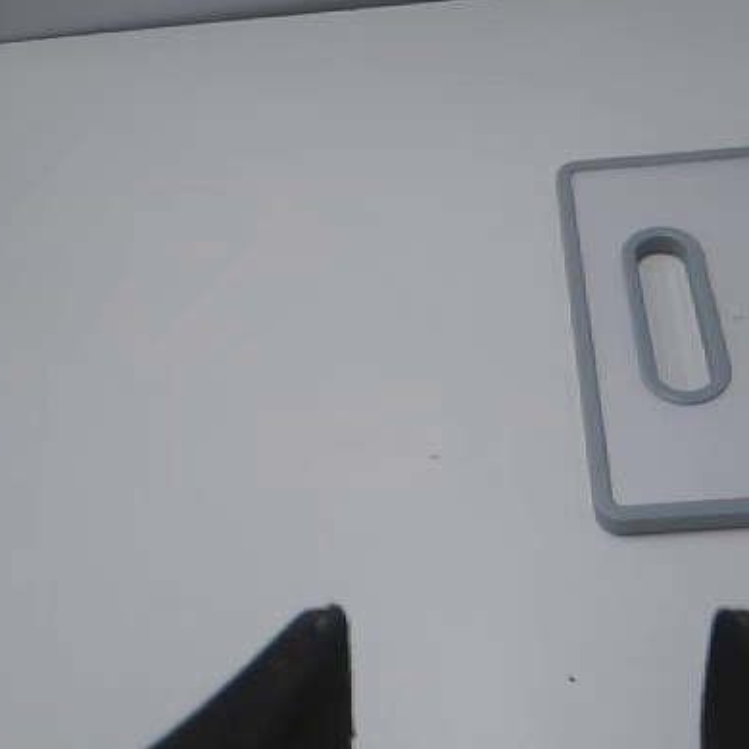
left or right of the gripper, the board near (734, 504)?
That's right.
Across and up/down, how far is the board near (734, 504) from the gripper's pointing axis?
You'd move 89 millimeters to the right and 91 millimeters down.
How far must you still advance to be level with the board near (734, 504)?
249 millimeters ahead.
